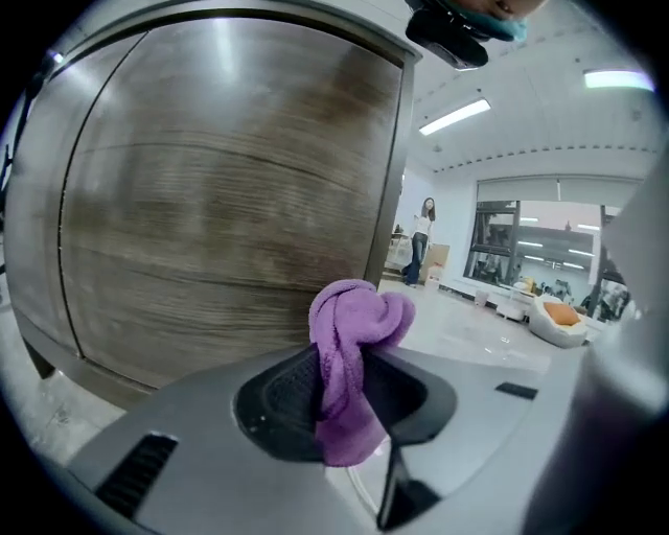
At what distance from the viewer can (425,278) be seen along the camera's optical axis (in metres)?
3.119

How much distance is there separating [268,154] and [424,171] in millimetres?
4612

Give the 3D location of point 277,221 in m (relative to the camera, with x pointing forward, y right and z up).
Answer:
(0.117, -0.047, 0.036)

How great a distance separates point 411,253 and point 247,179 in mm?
4058

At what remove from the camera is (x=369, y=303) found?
95 millimetres

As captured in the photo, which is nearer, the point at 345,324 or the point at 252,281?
the point at 345,324

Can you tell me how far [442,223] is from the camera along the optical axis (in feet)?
10.578

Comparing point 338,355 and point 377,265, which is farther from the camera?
point 377,265

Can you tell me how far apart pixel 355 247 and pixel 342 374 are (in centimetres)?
10.6

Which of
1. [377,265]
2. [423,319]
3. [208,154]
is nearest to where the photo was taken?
[208,154]

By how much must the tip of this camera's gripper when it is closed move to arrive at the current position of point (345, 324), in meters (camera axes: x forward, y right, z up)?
(-0.019, -0.003, 0.019)

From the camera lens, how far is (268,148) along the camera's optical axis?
0.101 metres

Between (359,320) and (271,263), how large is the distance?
8.2cm

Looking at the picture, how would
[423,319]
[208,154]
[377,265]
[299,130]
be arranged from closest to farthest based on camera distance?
1. [208,154]
2. [299,130]
3. [377,265]
4. [423,319]

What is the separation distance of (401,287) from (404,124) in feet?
8.129

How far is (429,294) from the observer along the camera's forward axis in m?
2.275

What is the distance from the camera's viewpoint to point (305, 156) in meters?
0.112

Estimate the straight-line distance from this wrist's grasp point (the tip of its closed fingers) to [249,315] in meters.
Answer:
0.087

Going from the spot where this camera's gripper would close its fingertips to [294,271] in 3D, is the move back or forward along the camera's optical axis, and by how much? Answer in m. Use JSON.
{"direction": "forward", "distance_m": 0.021}

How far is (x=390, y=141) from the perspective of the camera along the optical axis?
13.6 cm

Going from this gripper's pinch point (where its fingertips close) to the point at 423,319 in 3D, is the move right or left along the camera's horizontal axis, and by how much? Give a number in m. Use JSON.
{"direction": "right", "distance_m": 0.710}

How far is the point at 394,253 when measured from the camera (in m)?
3.926

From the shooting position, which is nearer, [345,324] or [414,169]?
[345,324]

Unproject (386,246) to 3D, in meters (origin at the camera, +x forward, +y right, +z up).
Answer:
(0.161, 0.052, 0.021)

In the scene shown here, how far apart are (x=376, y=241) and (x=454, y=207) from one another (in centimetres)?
407.6

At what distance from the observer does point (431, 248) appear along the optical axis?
132.07 inches

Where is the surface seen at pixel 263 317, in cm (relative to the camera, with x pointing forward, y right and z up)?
(12.9, -6.5, -4.6)
